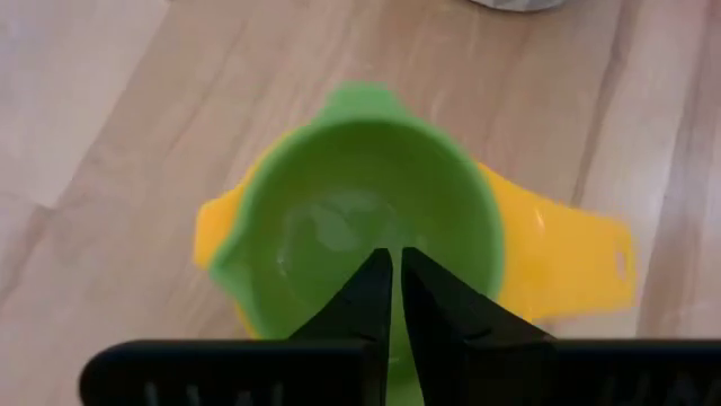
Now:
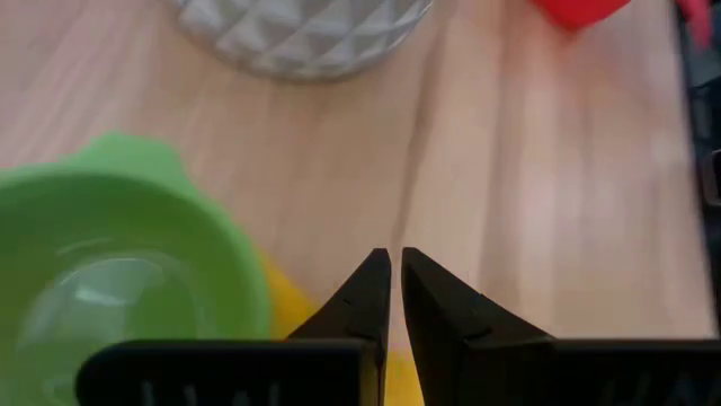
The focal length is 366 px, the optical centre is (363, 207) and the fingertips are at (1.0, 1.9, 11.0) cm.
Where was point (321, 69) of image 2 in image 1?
[529, 2]
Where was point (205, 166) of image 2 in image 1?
[424, 98]
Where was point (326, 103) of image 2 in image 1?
[528, 35]
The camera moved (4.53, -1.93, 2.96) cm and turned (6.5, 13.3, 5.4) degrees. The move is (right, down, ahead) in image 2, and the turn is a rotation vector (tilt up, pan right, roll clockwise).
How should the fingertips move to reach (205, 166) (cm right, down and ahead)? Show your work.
In image 1: (424, 98)
Lens distortion: small
Corrected for the turn = (424, 98) rotated by (-6.5, -13.3, -5.4) degrees = (330, 142)
Parallax in x = 330 - 205 = 125 px
Pixels from centre = 330 - 363 = -33 px
Depth = (focal length · move right - pixels from centre · move ahead) / parallax = (366 · 4.53 - (-33) · 2.96) / 125 = (1657.98 - (-97.68)) / 125 = 1755.66 / 125 = 14.0 cm
Right of the camera = (x - centre x) · depth / focal length = (205 - 363) · 14.0 / 366 = -6.0 cm
Down from the camera = (y - centre y) · depth / focal length = (166 - 207) · 14.0 / 366 = -1.6 cm
From the fingertips = (right, down, depth) - fingertips = (-6.0, -1.6, 14.0) - (1.0, 1.9, 11.0) = (-7.0, -3.5, 3.0) cm
Between the fingers? no
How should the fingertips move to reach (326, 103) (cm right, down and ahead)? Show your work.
In image 1: (528, 35)
Lens distortion: small
Corrected for the turn = (528, 35) rotated by (-6.5, -13.3, -5.4) degrees = (416, 83)
Parallax in x = 416 - 326 = 90 px
Pixels from centre = 416 - 363 = 53 px
Depth = (focal length · move right - pixels from centre · move ahead) / parallax = (366 · 4.53 - 53 · 2.96) / 90 = (1657.98 - 156.88) / 90 = 1501.1 / 90 = 16.7 cm
Right of the camera = (x - centre x) · depth / focal length = (326 - 363) · 16.7 / 366 = -1.7 cm
Down from the camera = (y - centre y) · depth / focal length = (103 - 207) · 16.7 / 366 = -4.7 cm
From the fingertips = (right, down, depth) - fingertips = (-1.7, -4.7, 16.7) - (1.0, 1.9, 11.0) = (-2.7, -6.6, 5.7) cm
Between the fingers? no
